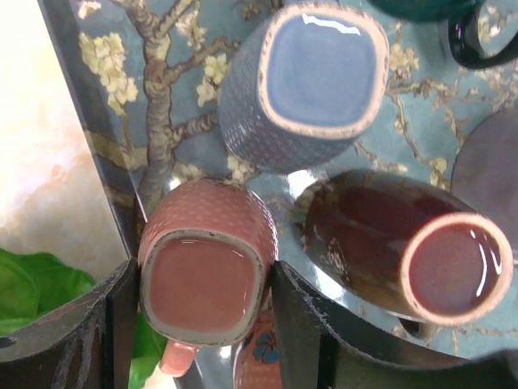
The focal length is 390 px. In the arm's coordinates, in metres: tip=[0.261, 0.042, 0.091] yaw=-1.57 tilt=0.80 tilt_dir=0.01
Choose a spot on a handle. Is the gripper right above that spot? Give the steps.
Handle: at (470, 55)
Where the gripper would land: (207, 269)
Error right in the image: about 0.129 m
Error up in the image: about 0.098 m
Image right, in the arm's axes = (cos(yaw), sin(yaw)) = (cos(-1.57), sin(-1.57)) = (0.001, -1.000)
Image up, in the arm's axes = (-sin(yaw), cos(yaw)) = (1.000, 0.001)
Move = error right * image right + error up * image up = 0.129 * (0.001, -1.000) + 0.098 * (1.000, 0.001) = (0.098, -0.129) m
Target = tip + move = (0.261, 0.042) + (0.098, -0.129) = (0.359, -0.087) m
Distance to move = sqrt(0.098^2 + (-0.129)^2) = 0.162 m
Lined up (within 0.02 m)? 0.162 >= 0.02, so no
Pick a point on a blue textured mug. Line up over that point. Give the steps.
Blue textured mug: at (302, 89)
Where the gripper would land: (207, 269)
Error right in the image: about 0.031 m
Error up in the image: about 0.064 m
Image right, in the arm's axes = (cos(yaw), sin(yaw)) = (cos(-1.57), sin(-1.57)) = (0.001, -1.000)
Image up, in the arm's axes = (-sin(yaw), cos(yaw)) = (1.000, 0.001)
Move = error right * image right + error up * image up = 0.031 * (0.001, -1.000) + 0.064 * (1.000, 0.001) = (0.064, -0.031) m
Target = tip + move = (0.261, 0.042) + (0.064, -0.031) = (0.325, 0.011) m
Distance to move = sqrt(0.064^2 + (-0.031)^2) = 0.071 m
Lined up already (within 0.02 m)? 0.071 >= 0.02, so no
